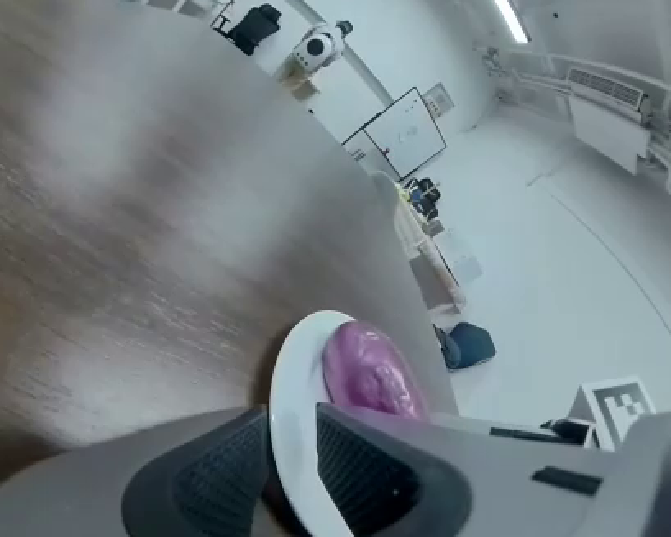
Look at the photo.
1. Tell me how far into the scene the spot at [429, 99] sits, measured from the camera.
roughly 11.3 feet
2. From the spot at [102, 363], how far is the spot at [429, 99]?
roughly 15.0 feet
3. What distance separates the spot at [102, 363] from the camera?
roughly 0.2 feet
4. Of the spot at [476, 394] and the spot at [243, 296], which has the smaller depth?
the spot at [243, 296]
